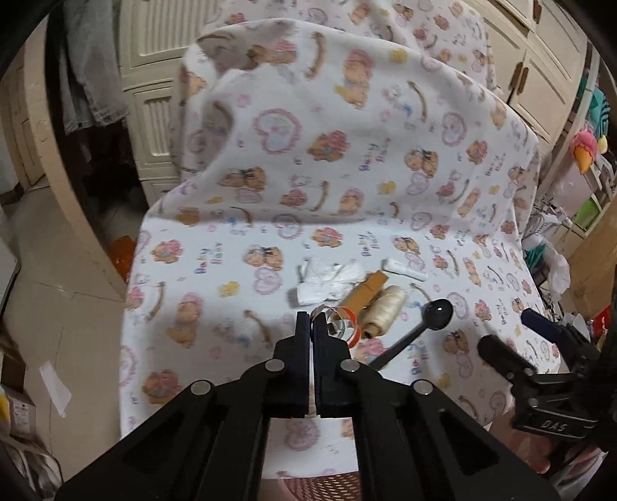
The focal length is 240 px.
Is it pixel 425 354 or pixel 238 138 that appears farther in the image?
pixel 425 354

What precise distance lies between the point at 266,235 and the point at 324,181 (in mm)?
84

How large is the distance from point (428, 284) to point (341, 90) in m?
0.212

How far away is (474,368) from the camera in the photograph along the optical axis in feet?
0.586

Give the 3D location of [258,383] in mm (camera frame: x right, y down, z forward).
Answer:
(-16, 41, 68)

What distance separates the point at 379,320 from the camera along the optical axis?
180 millimetres

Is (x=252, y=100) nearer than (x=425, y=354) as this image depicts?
Yes

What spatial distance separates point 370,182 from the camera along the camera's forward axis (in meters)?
0.214

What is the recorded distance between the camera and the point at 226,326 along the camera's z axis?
0.176 metres

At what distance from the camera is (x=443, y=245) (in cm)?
28.6

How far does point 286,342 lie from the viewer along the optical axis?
0.096 meters

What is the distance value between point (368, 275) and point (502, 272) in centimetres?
25.2

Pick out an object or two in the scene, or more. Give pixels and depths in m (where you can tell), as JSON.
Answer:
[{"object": "crumpled white tissue", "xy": [328, 277], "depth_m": 0.205}, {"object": "brown thread spool", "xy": [385, 311]}, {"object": "small white tube", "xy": [405, 269], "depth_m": 0.237}, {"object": "black plastic spoon", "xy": [424, 323], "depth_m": 0.199}, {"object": "bear-print cloth", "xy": [347, 173], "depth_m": 0.201}]

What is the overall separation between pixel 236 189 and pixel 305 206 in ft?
0.225

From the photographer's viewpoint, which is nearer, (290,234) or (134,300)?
(134,300)

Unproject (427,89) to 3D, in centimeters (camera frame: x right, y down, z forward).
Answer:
(10.3, -14.4, 14.6)

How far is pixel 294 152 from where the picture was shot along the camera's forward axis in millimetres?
168

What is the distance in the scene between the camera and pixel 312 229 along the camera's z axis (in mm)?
258
